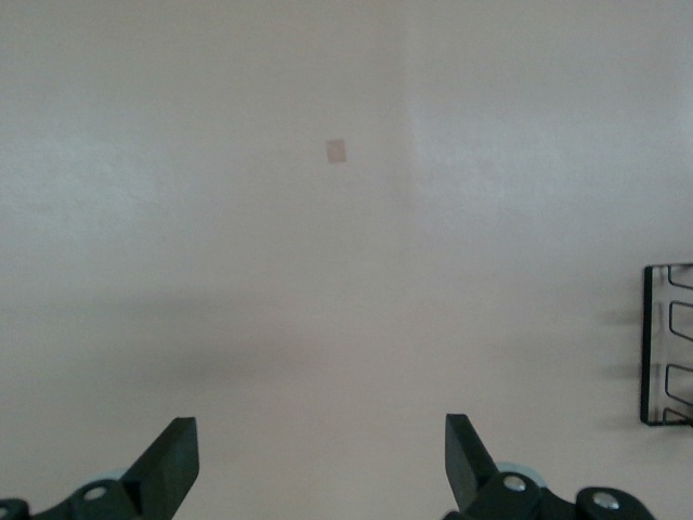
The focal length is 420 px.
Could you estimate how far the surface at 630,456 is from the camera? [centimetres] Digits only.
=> 58.6
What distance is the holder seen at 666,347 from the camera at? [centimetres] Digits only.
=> 57.1
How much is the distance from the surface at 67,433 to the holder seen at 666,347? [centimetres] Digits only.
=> 82.6
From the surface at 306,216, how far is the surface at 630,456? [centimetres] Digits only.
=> 56.2
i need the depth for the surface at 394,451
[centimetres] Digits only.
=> 57.7
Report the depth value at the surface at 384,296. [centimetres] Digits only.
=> 55.6
